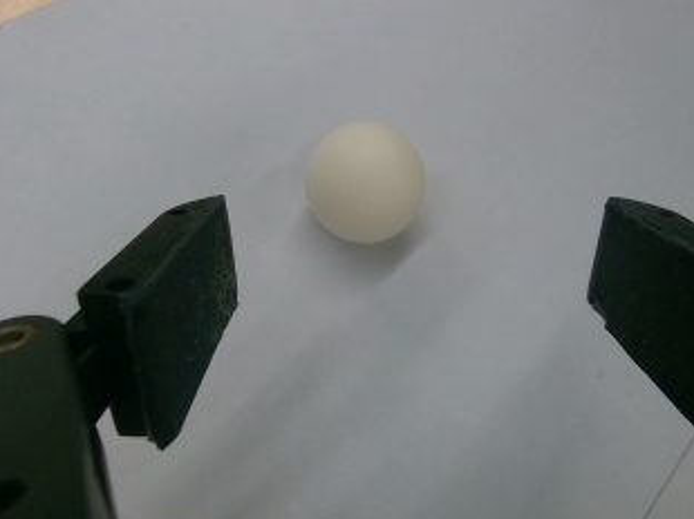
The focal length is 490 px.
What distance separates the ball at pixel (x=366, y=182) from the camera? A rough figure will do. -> It's 15 cm away.
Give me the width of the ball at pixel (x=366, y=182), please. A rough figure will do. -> Maybe 4 cm.
